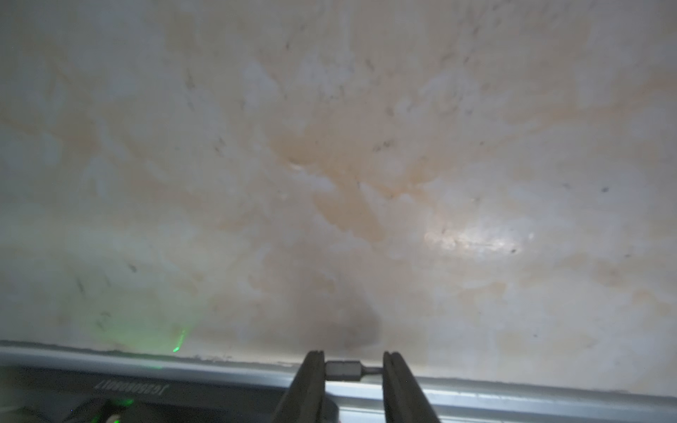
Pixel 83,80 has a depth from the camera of 72 mm.
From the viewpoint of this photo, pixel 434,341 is 98 mm away.
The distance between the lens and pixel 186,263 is 92 mm.
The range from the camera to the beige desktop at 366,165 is 77 mm.
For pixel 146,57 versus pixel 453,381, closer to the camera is pixel 146,57.
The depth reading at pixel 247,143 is 76 mm.
